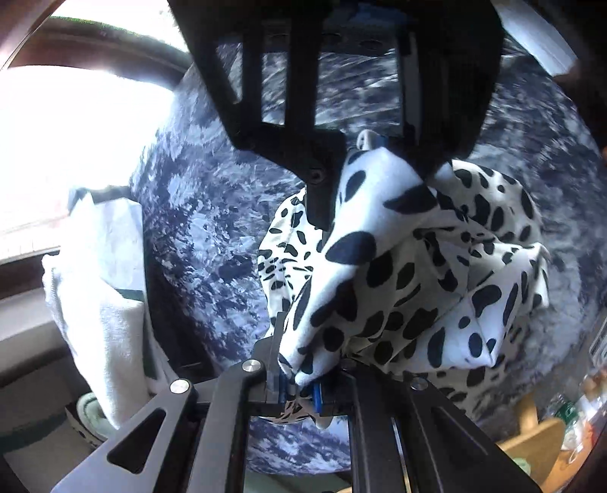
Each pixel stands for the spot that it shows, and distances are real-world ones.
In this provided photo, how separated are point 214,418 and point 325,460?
348mm

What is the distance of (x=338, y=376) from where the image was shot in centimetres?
7.5

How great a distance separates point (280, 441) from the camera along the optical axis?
1.038 ft

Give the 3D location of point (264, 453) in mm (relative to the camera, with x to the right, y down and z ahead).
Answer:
(-65, 328, 341)

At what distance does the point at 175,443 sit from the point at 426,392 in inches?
2.66

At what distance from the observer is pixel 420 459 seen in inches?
1.66

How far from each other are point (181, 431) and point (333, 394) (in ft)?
0.145

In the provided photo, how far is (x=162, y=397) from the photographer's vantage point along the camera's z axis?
5.7cm

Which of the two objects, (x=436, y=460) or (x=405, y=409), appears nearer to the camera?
(x=436, y=460)

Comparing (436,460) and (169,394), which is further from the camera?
(169,394)

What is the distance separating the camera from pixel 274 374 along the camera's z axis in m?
0.075

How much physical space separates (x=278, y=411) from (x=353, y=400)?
22mm

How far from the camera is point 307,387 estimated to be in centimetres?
7.4

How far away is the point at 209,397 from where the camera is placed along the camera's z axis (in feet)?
0.208

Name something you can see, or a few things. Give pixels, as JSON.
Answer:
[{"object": "spotted garment", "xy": [417, 266]}, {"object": "blue blanket", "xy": [197, 228]}]

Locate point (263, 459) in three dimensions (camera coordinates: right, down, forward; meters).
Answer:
(-0.070, 0.352, 0.349)

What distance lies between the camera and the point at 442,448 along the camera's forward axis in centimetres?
4.0
